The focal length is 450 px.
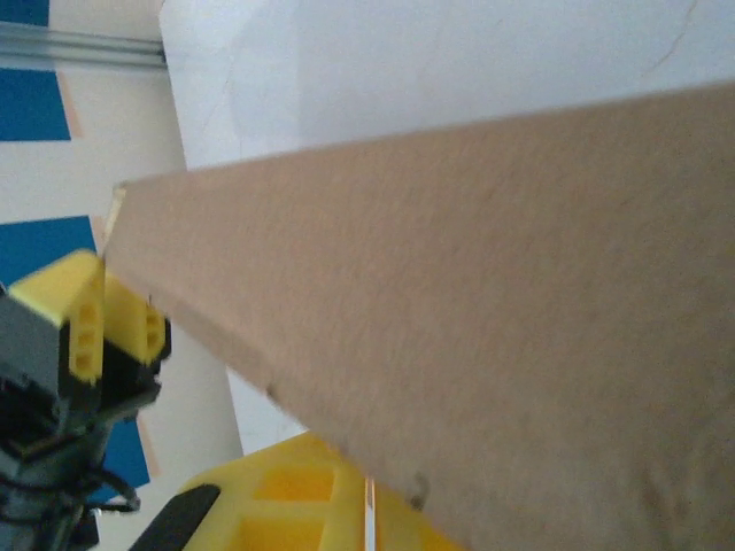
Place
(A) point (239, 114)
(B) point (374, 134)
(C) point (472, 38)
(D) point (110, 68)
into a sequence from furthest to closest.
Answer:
(D) point (110, 68), (A) point (239, 114), (B) point (374, 134), (C) point (472, 38)

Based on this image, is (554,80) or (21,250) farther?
(21,250)

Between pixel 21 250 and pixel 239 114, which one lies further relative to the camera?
pixel 21 250

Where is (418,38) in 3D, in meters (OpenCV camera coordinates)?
(0.031, -0.139, 0.263)

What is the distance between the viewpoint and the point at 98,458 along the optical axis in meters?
0.264

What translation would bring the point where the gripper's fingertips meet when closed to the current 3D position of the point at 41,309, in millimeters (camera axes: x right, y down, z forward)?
(-152, -18, 115)

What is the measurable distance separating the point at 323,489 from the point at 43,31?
777 mm

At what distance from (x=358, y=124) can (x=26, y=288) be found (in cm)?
22.2

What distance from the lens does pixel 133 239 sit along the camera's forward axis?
20.7cm

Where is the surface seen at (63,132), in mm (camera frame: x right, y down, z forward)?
(-430, -204, 637)

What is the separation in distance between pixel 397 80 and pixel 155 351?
8.83 inches

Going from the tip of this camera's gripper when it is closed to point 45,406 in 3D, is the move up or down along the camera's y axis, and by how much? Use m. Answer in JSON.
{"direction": "down", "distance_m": 0.032}

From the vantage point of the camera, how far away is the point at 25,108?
0.612 metres

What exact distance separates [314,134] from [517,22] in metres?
0.195

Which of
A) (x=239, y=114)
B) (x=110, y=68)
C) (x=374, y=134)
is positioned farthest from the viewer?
(x=110, y=68)

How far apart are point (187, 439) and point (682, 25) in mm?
767

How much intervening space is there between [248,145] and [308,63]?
0.142 m

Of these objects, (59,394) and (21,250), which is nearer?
(59,394)

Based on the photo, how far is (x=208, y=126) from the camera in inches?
21.88

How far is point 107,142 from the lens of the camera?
2.194 ft

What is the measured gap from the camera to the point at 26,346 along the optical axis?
0.695 feet

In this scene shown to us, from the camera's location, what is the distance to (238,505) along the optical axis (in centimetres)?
6.0

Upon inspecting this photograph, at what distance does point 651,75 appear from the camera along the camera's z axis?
0.174 metres

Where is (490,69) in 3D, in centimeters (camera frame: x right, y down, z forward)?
(6.4, -10.6, 23.0)

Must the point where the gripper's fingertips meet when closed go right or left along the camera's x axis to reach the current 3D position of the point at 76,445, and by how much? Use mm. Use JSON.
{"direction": "left", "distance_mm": 157}

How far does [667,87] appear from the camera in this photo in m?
0.170

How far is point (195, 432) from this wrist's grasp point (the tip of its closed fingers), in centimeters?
72.2
